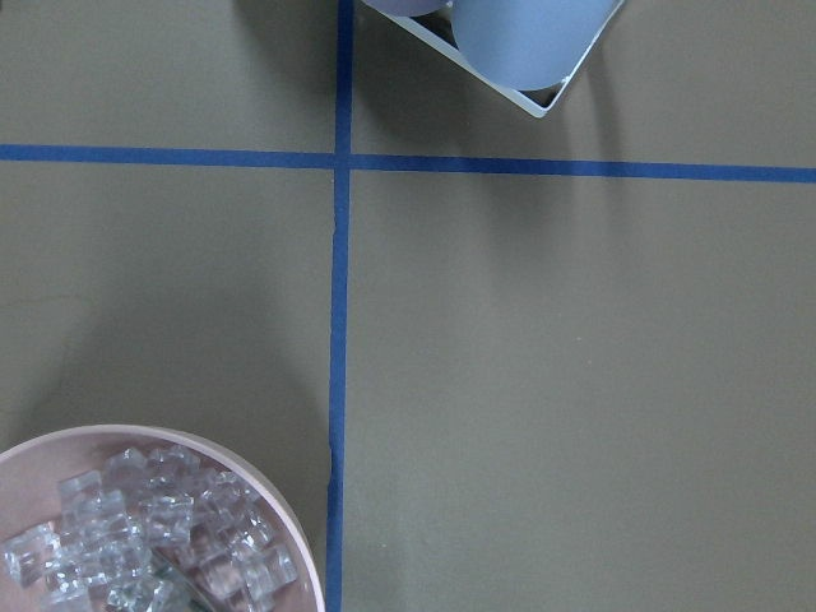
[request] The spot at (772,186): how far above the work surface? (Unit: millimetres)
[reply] 0
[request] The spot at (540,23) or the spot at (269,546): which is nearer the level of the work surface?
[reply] spot at (269,546)
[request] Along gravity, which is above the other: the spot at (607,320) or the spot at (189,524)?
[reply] spot at (189,524)
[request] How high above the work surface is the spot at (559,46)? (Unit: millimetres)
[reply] 98
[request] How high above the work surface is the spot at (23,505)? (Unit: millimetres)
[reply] 47
